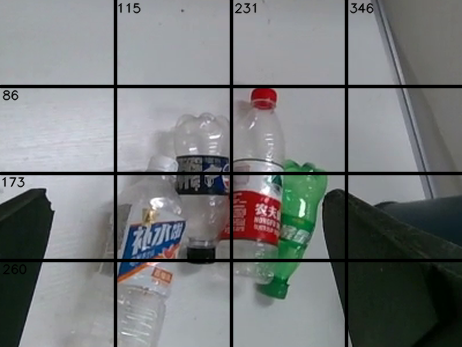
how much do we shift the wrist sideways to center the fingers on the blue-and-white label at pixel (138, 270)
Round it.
left: 2 in
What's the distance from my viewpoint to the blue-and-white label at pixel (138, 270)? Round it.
15 in
